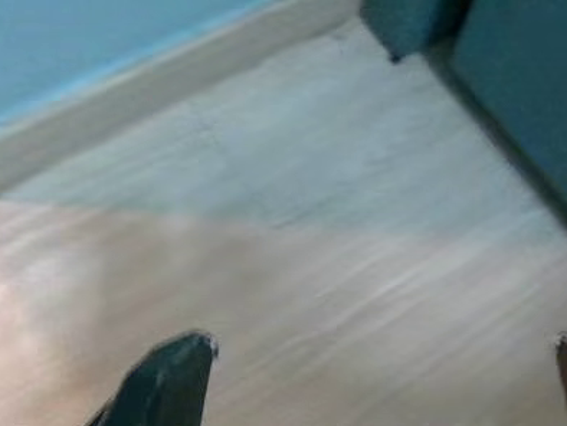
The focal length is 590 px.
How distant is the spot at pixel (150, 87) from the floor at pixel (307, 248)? Approx. 8.5 inches
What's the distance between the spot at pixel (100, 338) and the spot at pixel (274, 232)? Approx. 7.1 inches
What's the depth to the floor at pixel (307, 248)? Approx. 22.1 inches
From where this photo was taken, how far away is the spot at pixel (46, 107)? Approx. 21.4 inches
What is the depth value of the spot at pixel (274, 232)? Approx. 22.3 inches
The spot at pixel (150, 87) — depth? Approx. 23.2 inches
